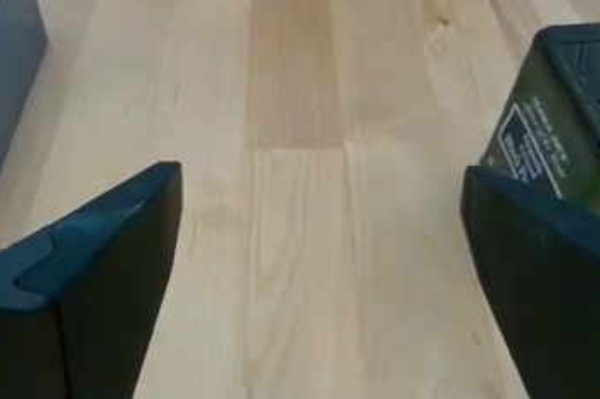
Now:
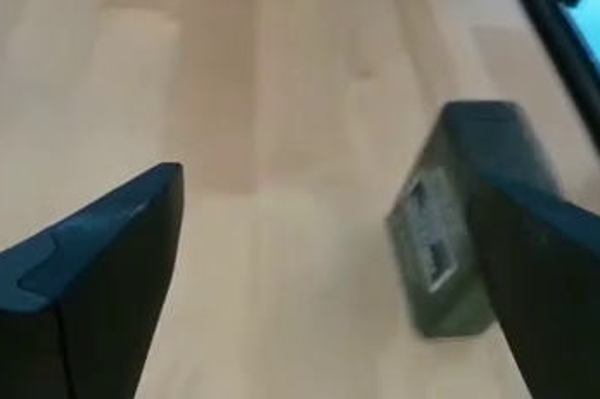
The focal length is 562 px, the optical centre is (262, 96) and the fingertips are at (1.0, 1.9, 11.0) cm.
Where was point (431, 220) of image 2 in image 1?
[529, 154]
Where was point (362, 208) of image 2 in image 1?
[453, 150]
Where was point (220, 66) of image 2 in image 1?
[295, 25]
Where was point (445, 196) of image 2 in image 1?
[544, 126]
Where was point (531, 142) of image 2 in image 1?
out of view
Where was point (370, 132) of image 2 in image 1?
[454, 76]
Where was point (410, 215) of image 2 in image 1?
[507, 151]
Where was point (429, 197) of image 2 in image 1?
[525, 131]
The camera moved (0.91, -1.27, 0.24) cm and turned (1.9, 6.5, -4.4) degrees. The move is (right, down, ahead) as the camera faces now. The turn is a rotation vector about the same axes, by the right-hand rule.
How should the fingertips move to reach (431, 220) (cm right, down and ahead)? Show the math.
Match in image 1: (529, 154)
Lens distortion: small
With the camera's turn undone = (529, 154) rotated by (-1.9, -6.5, 4.4) degrees = (450, 187)
Shift in y = 187 − 220 = -33 px
Pixels from centre = 187 − 96 = 91 px
Depth = (focal length × move down − pixels from centre × move ahead) ÷ shift = (562 × (-1.27) − 91 × 0.24) ÷ (-33) = (-713.74 − 21.84) ÷ (-33) = -735.58 ÷ (-33) = 22.3 cm
Right of the camera = (x − centre x) × depth ÷ focal length = (431 − 262) × 22.3 ÷ 562 = 6.7 cm
Down from the camera = (y − centre y) × depth ÷ focal length = (220 − 96) × 22.3 ÷ 562 = 4.9 cm
From the fingertips = (right, down, depth) − fingertips = (6.7, 4.9, 22.3) − (1.0, 1.9, 11.0) = (5.7, 3.0, 11.3) cm
Would closing now pinch that exact spot? no
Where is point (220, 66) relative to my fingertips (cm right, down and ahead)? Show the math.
Match in image 1: (295, 25)
Lens distortion: small
With the camera's turn undone = (295, 25) rotated by (-1.9, -6.5, 4.4) degrees = (236, 44)
Shift in y = 44 − 66 = -22 px
Pixels from centre = 44 − 96 = -52 px
Depth = (focal length × move down − pixels from centre × move ahead) ÷ shift = (562 × (-1.27) − (-52) × 0.24) ÷ (-22) = (-713.74 − (-12.48)) ÷ (-22) = -701.26 ÷ (-22) = 31.9 cm
Right of the camera = (x − centre x) × depth ÷ focal length = (220 − 262) × 31.9 ÷ 562 = -2.4 cm
Down from the camera = (y − centre y) × depth ÷ focal length = (66 − 96) × 31.9 ÷ 562 = -1.7 cm
From the fingertips = (right, down, depth) − fingertips = (-2.4, -1.7, 31.9) − (1.0, 1.9, 11.0) = (-3.4, -3.6, 20.9) cm
Would closing now pinch that exact spot? no
